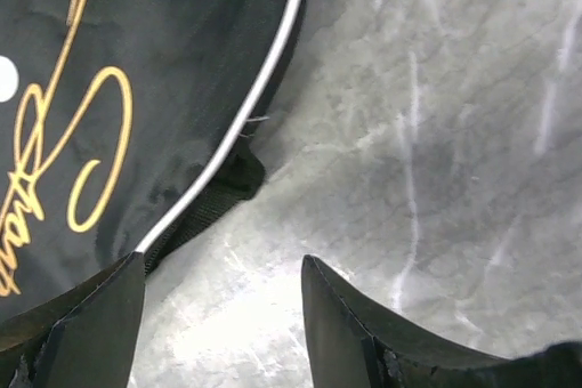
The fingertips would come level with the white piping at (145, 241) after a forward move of 0.024m.
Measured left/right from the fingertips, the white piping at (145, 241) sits 0.032m to the left.
